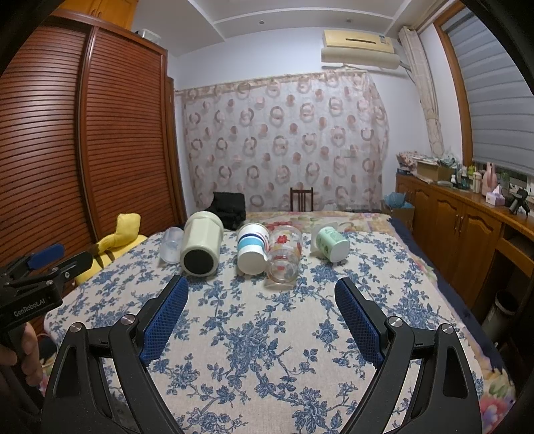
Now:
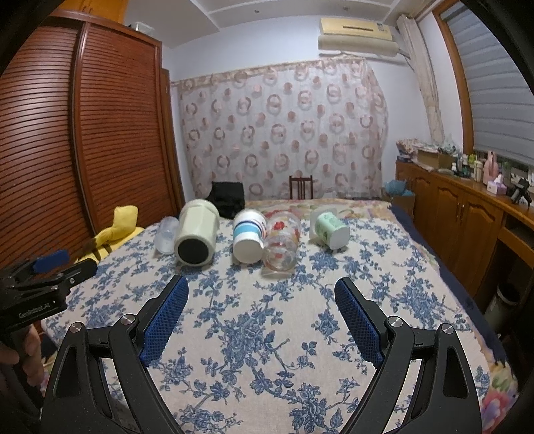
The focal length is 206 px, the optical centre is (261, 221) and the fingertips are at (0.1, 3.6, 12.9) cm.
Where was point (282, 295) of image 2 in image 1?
[284, 305]
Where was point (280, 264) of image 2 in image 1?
[282, 276]
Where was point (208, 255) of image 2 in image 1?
[213, 266]
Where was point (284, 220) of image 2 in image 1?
[287, 234]
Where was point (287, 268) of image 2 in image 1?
[289, 280]
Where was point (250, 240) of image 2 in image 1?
[254, 252]
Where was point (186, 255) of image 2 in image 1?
[191, 266]
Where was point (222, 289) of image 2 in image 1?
[227, 299]
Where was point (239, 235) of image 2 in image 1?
[244, 247]
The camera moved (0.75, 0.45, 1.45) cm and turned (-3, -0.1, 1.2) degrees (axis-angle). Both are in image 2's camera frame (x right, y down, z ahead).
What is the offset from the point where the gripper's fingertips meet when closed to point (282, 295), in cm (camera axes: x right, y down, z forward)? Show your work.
Match in image 1: (284, 305)
Lens distortion: small
Corrected for the turn = (284, 305) rotated by (3, 0.1, -1.2) degrees = (286, 292)
Parallax in x = 286 − 282 = 4 px, too small to triangulate
Depth by eye ≈ 26.1 cm
Right of the camera ≈ 2.7 cm
Down from the camera ≈ 9.8 cm
Offset = (right, down, depth) − fingertips = (2.7, 9.8, 26.1) − (0.1, 3.6, 12.9) = (2.6, 6.2, 13.2) cm
Would the fingertips close on that exact spot? no
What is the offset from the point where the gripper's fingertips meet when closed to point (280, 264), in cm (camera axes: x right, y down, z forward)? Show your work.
Match in image 1: (282, 276)
Lens distortion: small
Corrected for the turn = (282, 276) rotated by (3, 0.1, -1.2) degrees = (283, 264)
Parallax in x = 283 − 280 = 3 px, too small to triangulate
Depth by eye ≈ 30.5 cm
Right of the camera ≈ 2.8 cm
Down from the camera ≈ 6.6 cm
Offset = (right, down, depth) − fingertips = (2.8, 6.6, 30.5) − (0.1, 3.6, 12.9) = (2.7, 3.0, 17.6) cm
Would the fingertips close on that exact spot? no
